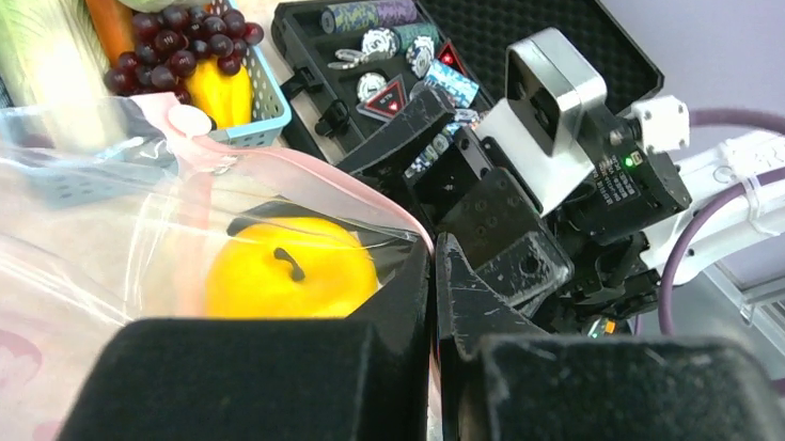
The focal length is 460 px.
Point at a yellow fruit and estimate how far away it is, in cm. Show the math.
Pixel: (292, 270)
Edge pixels: (210, 269), (373, 267)
Apparent size = √((373 − 210)² + (269 − 267)²) = 163 px
Physical size ≈ 5.2 cm
Depth = focal length × physical size / apparent size = 460 × 5.2 / 163 = 14.7 cm
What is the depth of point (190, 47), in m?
0.41
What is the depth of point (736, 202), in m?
0.31
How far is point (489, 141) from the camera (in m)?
0.23
